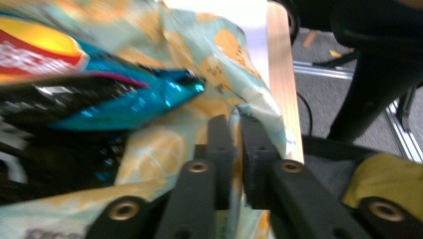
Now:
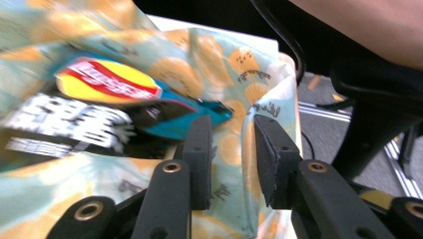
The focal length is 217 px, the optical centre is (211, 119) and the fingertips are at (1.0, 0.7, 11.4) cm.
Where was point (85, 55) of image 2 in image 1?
out of view
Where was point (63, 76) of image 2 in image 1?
out of view
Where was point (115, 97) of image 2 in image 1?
[2, 74]
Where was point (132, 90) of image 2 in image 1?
[36, 60]
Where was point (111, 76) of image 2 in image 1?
[3, 39]
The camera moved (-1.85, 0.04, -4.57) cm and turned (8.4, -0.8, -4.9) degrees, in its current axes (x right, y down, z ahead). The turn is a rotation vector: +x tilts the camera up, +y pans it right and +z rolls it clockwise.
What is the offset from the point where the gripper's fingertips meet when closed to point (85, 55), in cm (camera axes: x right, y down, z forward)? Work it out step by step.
Match in image 1: out of view, so can't triangulate
Depth by eye ~ 16.1 cm
Right of the camera ~ -9.5 cm
Down from the camera ~ -4.8 cm
From the fingertips = (right, down, depth) - fingertips = (-9.5, -4.8, 16.1) - (1.0, 0.7, 11.4) = (-10.5, -5.5, 4.7) cm
Would closing now pinch that exact spot? no
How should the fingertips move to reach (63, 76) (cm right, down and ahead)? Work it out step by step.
Match in image 1: out of view, so can't triangulate
Depth by eye ~ 13.0 cm
Right of the camera = (x - centre x) * depth / focal length = (63 - 211) * 13.0 / 217 = -8.9 cm
Down from the camera = (y - centre y) * depth / focal length = (76 - 119) * 13.0 / 217 = -2.6 cm
From the fingertips = (right, down, depth) - fingertips = (-8.9, -2.6, 13.0) - (1.0, 0.7, 11.4) = (-9.9, -3.3, 1.6) cm
Would closing now pinch that exact spot? no
